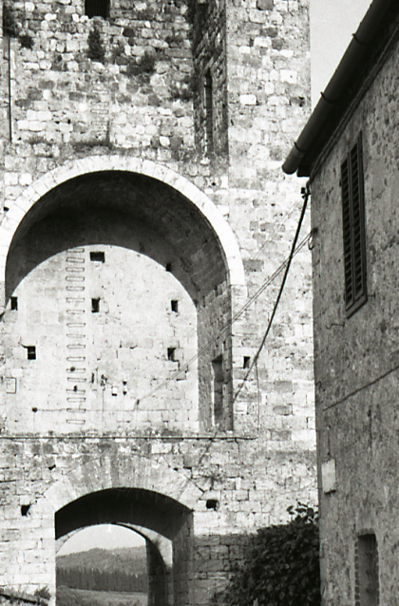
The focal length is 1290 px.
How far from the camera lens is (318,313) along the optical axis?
11.7 meters

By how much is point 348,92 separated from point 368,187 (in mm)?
942

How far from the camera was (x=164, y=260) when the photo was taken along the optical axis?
78.0 ft

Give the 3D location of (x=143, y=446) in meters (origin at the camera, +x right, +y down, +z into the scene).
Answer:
(-0.86, 2.23, 20.10)

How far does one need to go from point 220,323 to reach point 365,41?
1306 cm

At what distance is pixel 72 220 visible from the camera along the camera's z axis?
23414 millimetres

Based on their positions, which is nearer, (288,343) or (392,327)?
(392,327)

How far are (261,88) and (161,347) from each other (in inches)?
196

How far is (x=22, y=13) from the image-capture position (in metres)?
23.4

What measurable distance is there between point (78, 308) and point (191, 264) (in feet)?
7.19

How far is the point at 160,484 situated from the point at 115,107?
7301mm

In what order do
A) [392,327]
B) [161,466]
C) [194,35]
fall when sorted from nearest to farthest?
[392,327]
[161,466]
[194,35]

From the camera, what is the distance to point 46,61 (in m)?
23.2

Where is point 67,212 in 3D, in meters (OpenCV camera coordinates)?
(-2.37, -1.64, 23.27)

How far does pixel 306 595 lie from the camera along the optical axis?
1337cm

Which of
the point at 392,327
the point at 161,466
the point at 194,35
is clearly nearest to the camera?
the point at 392,327

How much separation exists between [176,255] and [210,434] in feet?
13.5

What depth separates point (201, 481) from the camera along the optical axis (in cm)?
2025

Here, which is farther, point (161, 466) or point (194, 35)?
point (194, 35)

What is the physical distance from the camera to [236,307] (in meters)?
21.7

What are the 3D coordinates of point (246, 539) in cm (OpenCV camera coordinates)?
(73, 366, 2004)

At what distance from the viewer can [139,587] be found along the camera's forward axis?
55.2 metres
